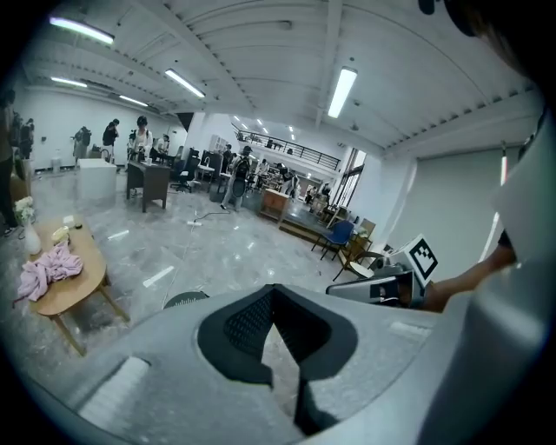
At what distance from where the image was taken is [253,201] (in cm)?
402.7

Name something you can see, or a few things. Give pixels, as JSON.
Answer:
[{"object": "pink clothes", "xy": [49, 266]}]

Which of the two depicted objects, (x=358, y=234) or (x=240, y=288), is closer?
(x=240, y=288)

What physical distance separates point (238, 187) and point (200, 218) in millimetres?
1163

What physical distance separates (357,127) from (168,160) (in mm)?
5802

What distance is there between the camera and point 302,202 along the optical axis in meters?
5.075

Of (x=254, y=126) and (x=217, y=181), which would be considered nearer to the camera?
(x=217, y=181)

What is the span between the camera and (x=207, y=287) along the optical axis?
1054mm

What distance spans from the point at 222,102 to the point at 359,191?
16.580 feet

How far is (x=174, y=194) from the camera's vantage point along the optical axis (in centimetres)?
282.2

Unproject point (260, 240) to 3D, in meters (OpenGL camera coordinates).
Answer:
(-0.260, -0.349, -2.276)

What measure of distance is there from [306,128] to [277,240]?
9.544 feet

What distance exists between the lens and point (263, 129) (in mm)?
4517

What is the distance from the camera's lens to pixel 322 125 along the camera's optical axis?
2.829m

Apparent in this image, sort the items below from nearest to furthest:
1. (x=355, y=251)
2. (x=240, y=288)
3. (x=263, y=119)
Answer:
(x=240, y=288) → (x=355, y=251) → (x=263, y=119)

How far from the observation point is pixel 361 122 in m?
2.099

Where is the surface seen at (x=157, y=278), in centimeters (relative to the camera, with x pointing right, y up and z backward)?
(-104.3, -51.9, -88.2)

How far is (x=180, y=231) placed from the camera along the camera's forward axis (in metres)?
1.640
